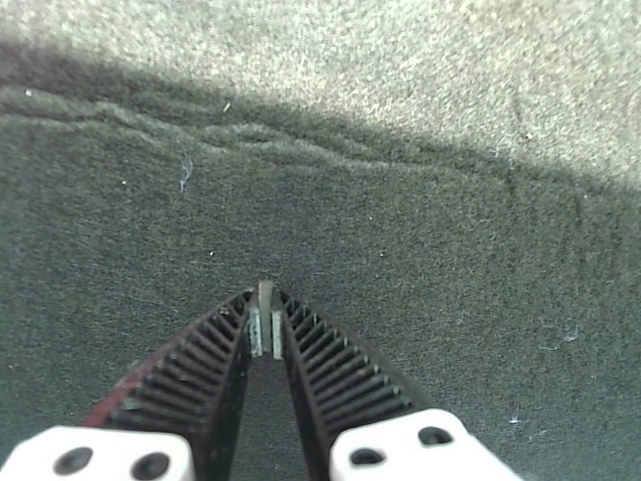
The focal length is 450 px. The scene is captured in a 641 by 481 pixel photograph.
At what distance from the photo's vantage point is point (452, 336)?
18.8cm

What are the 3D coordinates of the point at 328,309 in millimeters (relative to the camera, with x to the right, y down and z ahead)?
(7, 30, 177)

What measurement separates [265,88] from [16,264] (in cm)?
10.8

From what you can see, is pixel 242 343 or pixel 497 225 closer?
pixel 242 343

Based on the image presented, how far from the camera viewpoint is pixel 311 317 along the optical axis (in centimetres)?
11.4

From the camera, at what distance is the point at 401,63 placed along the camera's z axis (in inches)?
5.20

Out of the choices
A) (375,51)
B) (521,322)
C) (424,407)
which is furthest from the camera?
(521,322)

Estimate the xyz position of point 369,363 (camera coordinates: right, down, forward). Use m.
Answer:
(0.013, 0.027, 0.096)

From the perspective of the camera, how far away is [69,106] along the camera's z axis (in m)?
0.135

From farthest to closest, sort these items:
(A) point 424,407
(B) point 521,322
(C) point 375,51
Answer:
1. (B) point 521,322
2. (C) point 375,51
3. (A) point 424,407

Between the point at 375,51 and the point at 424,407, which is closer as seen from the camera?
the point at 424,407

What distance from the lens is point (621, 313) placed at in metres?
0.185

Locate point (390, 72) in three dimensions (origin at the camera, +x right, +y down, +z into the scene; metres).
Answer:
(0.023, -0.047, 0.133)

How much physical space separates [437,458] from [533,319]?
134mm

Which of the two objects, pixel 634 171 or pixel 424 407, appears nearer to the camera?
pixel 424 407

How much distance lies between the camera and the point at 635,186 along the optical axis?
15.5 centimetres

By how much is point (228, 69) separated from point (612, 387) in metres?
0.213

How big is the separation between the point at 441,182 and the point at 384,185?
0.75 inches

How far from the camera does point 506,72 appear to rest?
0.440 feet

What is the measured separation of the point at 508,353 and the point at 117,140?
0.172 meters

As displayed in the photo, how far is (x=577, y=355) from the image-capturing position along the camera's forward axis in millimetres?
197

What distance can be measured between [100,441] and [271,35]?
0.106 meters

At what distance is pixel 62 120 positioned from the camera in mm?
137
